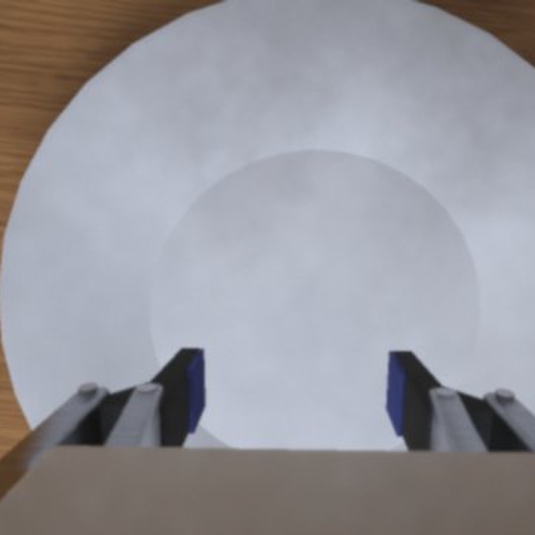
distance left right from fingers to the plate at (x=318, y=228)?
Right: 0.9 cm
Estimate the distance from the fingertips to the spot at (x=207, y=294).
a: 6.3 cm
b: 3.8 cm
a
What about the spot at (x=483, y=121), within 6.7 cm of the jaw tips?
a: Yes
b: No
b
